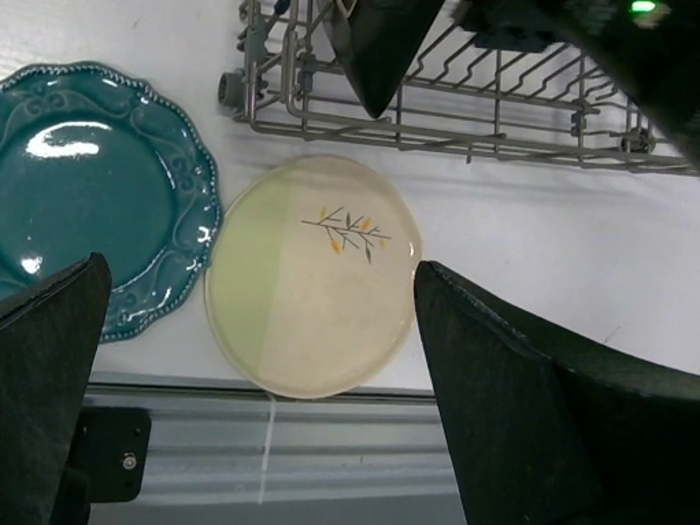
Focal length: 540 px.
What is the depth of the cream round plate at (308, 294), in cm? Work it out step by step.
True size ≈ 20.9 cm
Edges: (297, 396), (327, 158)
Size in the image = √((327 − 297)² + (396 − 158)²) = 240 px
Distance = focal length × true size / size in the image = 540 × 20.9 / 240 = 47.0 cm
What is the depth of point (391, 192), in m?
0.50
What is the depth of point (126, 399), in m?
0.42
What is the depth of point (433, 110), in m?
0.52
